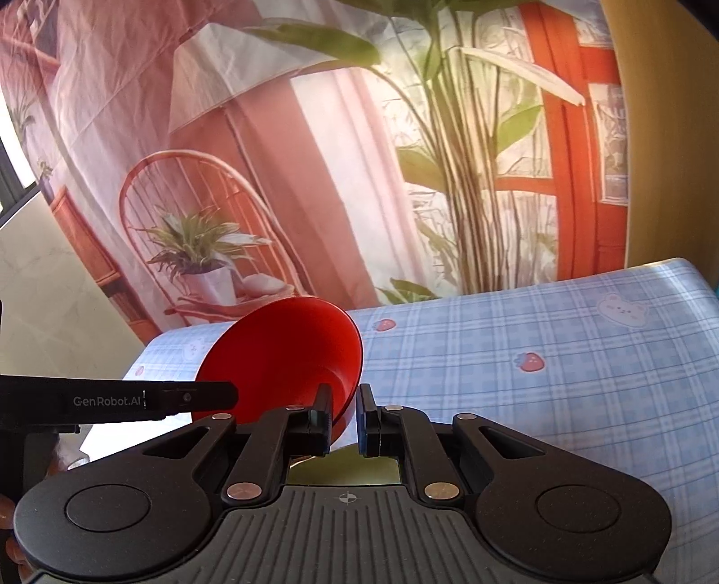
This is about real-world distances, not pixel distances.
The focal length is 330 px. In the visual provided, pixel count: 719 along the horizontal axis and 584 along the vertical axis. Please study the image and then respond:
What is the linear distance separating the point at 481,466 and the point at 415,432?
0.02 meters

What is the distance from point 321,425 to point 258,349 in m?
0.11

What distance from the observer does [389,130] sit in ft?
1.20

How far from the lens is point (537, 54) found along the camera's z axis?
0.23 m

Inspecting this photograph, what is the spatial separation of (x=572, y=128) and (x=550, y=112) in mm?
33

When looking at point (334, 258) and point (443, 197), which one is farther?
point (334, 258)

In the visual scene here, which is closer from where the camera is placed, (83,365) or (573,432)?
(573,432)

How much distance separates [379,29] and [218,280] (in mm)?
531

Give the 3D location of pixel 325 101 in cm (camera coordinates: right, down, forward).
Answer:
(-2.2, -26.0, 35.6)

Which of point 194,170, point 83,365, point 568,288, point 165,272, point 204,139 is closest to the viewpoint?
point 568,288

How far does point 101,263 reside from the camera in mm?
761

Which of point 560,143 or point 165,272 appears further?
point 165,272

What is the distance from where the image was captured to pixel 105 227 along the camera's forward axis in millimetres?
656

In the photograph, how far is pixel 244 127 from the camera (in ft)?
1.33

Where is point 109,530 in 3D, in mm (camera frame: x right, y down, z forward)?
(-39, 37, 37)

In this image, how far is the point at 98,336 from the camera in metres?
0.99

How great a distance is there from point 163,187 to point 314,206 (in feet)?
0.97

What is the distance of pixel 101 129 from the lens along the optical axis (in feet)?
1.49

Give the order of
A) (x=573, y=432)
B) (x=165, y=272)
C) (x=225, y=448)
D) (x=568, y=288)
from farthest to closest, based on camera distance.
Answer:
1. (x=165, y=272)
2. (x=568, y=288)
3. (x=573, y=432)
4. (x=225, y=448)

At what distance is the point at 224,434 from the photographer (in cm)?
7.7

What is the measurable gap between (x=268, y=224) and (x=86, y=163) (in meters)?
0.48

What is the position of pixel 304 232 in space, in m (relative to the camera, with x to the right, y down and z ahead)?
(-0.061, -0.125, 0.513)

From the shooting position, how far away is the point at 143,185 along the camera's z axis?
526 mm
